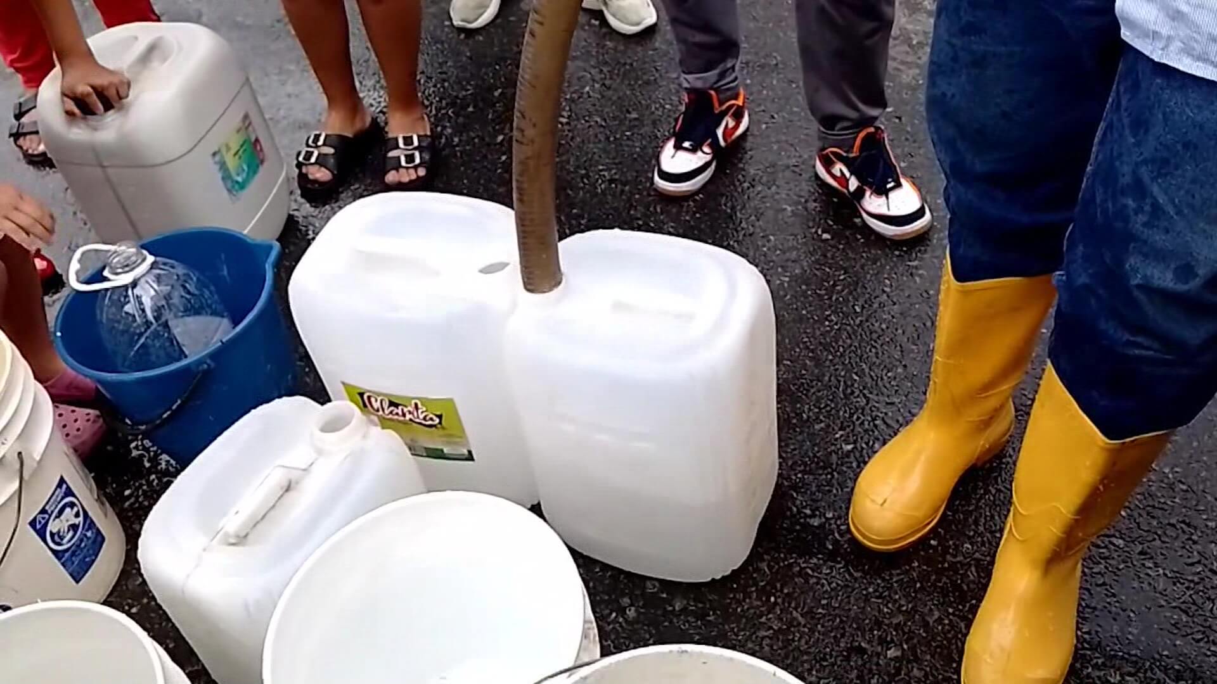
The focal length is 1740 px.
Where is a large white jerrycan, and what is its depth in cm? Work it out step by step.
Position in the image: (651, 402)
Edges: (627, 232), (678, 579)
Apparent size = √((678 - 627)² + (579 - 232)²) = 351 px
Physical size ≈ 38.2 cm
Distance from the camera = focal length · physical size / apparent size = 1740 · 38.2 / 351 = 189.4 cm
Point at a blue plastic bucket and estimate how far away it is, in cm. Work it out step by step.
Position in the image: (208, 373)
Edges: (118, 413), (279, 254)
Apparent size = √((279 - 118)² + (413 - 254)²) = 226 px
Physical size ≈ 28.1 cm
Distance from the camera = focal length · physical size / apparent size = 1740 · 28.1 / 226 = 216.3 cm
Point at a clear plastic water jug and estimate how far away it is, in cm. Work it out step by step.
Position in the image: (151, 308)
Edges: (72, 263), (214, 343)
Apparent size = √((214 - 72)² + (343 - 263)²) = 163 px
Physical size ≈ 20.4 cm
Distance from the camera = focal length · physical size / apparent size = 1740 · 20.4 / 163 = 217.8 cm
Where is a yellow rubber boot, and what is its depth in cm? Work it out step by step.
Position in the image: (952, 408)
Edges: (876, 549), (1022, 279)
Apparent size = √((1022 - 876)² + (549 - 279)²) = 307 px
Physical size ≈ 36.1 cm
Distance from the camera = focal length · physical size / apparent size = 1740 · 36.1 / 307 = 204.6 cm
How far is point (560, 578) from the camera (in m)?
1.749
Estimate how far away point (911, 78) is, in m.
2.748
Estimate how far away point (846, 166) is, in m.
2.477
